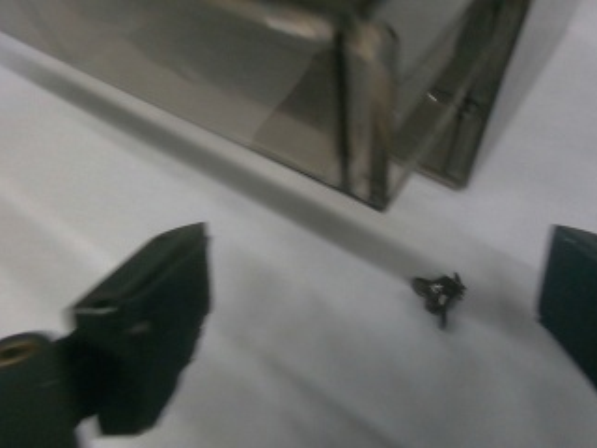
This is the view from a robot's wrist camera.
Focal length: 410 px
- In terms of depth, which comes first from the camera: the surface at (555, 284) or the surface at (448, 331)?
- The surface at (555, 284), by the look of it.
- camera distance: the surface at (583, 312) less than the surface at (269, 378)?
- yes
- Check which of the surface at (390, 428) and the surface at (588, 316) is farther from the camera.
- Probably the surface at (390, 428).
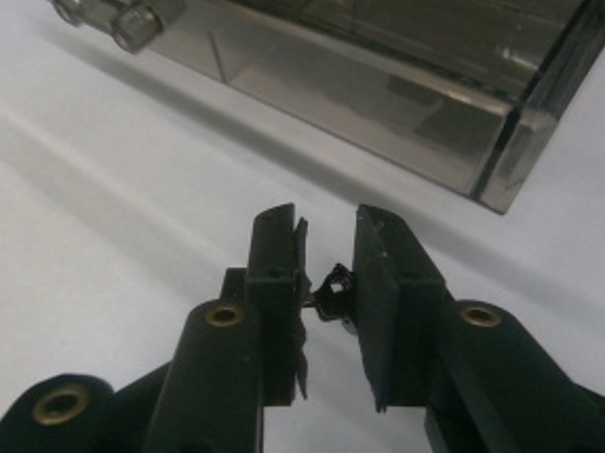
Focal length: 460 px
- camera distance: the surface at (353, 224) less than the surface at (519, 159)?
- no
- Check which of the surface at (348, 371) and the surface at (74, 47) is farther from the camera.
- Probably the surface at (74, 47).
